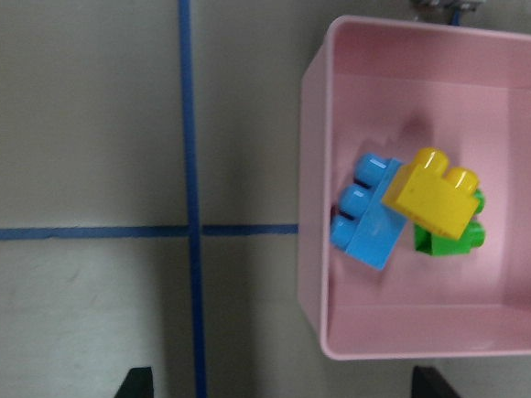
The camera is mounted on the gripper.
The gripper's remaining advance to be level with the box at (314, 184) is 18.0 cm.
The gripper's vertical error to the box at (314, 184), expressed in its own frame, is 6.6 cm up.
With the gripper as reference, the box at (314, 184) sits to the right.
